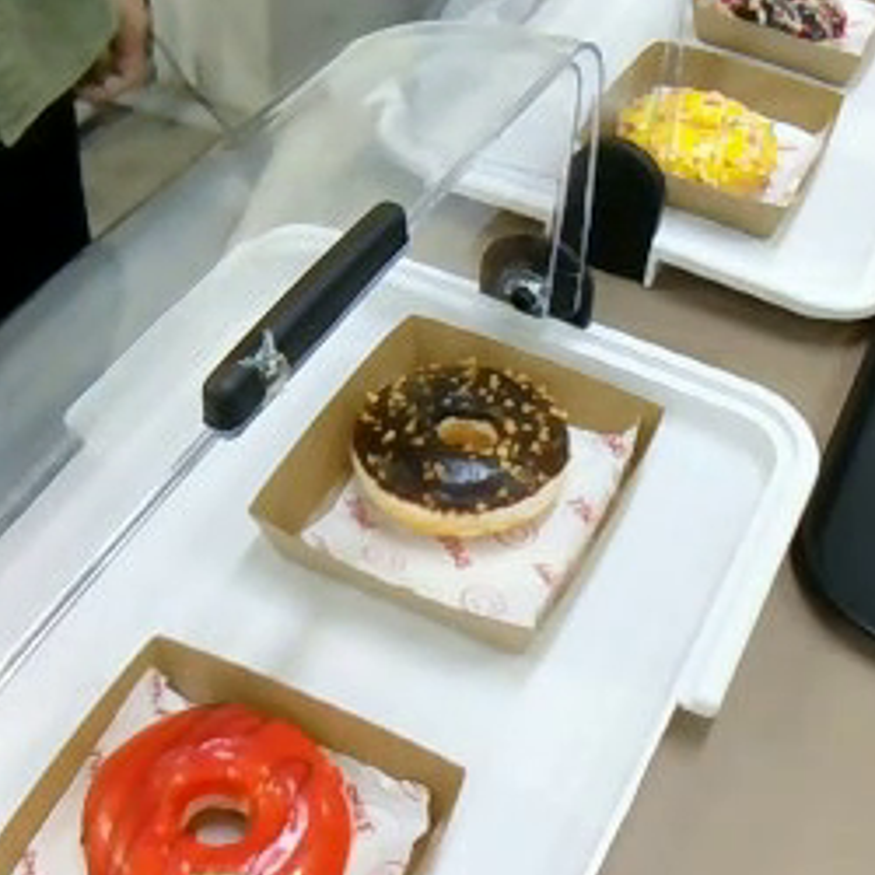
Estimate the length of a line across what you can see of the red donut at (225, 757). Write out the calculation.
True span ≈ 9.1 cm
Edge pixels: (81, 827), (351, 819)
Span in the image = √((351 - 81)² + (827 - 819)²) = 270 px
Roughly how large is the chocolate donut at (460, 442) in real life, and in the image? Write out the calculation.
True span ≈ 9.3 cm
Edge pixels: (351, 449), (568, 449)
Span in the image = 568 - 351 = 217 px
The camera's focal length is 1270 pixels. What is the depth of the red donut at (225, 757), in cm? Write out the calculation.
Distance = focal length × true span / span in the image = 1270 × 9.1 / 270 = 42.8 cm
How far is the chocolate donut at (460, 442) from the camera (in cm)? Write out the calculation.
Distance = focal length × true span / span in the image = 1270 × 9.3 / 217 = 54.4 cm
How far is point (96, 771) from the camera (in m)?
0.413
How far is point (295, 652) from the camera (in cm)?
49.3
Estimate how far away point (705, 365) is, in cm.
63.4
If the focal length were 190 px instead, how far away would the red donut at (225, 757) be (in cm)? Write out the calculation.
Distance = focal length × true span / span in the image = 190 × 9.1 / 270 = 6.4 cm
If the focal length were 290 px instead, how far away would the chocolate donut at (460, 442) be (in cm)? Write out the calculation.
Distance = focal length × true span / span in the image = 290 × 9.3 / 217 = 12.4 cm
